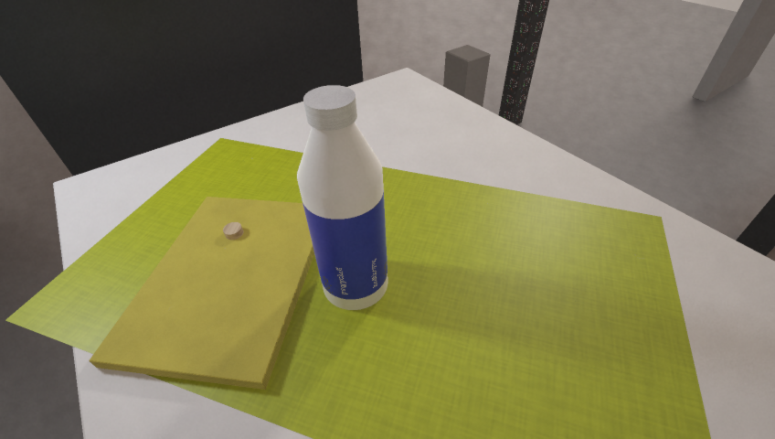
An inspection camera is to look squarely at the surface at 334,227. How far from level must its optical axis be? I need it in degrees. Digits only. 0
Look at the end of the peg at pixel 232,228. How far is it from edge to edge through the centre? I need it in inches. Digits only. 0.7
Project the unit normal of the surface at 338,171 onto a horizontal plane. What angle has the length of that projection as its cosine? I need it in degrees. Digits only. 24
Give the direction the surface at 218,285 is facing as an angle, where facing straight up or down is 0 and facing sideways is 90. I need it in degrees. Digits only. 0
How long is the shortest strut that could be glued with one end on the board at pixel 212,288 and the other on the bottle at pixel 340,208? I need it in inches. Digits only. 0.7
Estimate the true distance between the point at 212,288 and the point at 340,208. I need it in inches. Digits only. 6.2
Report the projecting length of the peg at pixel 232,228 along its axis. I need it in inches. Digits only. 0.3
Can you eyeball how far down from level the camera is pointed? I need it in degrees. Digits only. 44
